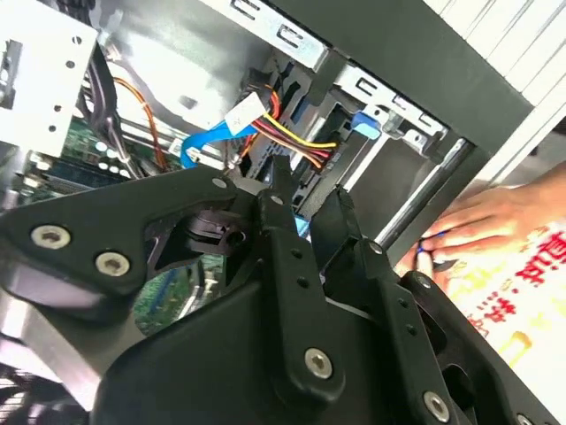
what is distance of point x=132, y=125 to the camera
Round it. about 12 inches
Estimate depth: point x=111, y=163. Round it. about 12 inches
Which of the two, point x=508, y=55 or point x=72, y=304, is further from the camera? point x=508, y=55
